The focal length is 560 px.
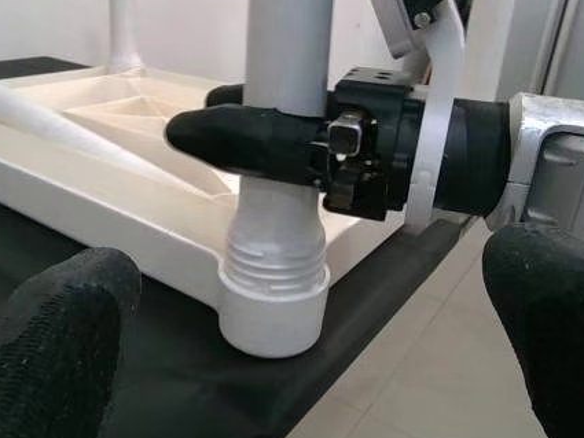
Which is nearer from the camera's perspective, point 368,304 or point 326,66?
point 326,66

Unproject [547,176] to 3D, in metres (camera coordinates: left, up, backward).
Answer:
(-0.092, 0.015, -0.204)

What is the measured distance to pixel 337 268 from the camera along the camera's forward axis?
33.4cm

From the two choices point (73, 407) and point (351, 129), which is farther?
point (351, 129)

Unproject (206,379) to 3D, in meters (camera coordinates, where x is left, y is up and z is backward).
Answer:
(0.040, -0.076, -0.266)

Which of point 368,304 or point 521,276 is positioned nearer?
point 521,276

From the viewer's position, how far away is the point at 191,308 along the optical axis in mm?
309

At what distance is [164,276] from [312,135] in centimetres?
14.2

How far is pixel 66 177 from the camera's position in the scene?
0.364m

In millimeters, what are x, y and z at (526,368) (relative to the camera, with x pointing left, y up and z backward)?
(-36, -23, -88)

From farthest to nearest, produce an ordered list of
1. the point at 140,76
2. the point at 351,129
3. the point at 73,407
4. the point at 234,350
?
the point at 140,76 → the point at 234,350 → the point at 351,129 → the point at 73,407

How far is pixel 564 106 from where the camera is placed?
0.689 ft

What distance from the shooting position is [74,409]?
72 mm

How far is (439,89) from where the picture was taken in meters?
0.205

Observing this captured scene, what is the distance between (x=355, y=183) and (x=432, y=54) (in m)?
0.055

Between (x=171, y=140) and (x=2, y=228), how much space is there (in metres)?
0.199

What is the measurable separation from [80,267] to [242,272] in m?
0.174

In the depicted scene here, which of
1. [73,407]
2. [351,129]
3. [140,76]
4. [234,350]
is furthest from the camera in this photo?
[140,76]

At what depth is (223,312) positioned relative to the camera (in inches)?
10.81

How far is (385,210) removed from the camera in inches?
9.04

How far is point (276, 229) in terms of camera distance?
0.247 metres

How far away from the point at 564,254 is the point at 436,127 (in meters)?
0.129

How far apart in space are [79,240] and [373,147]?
0.720 ft
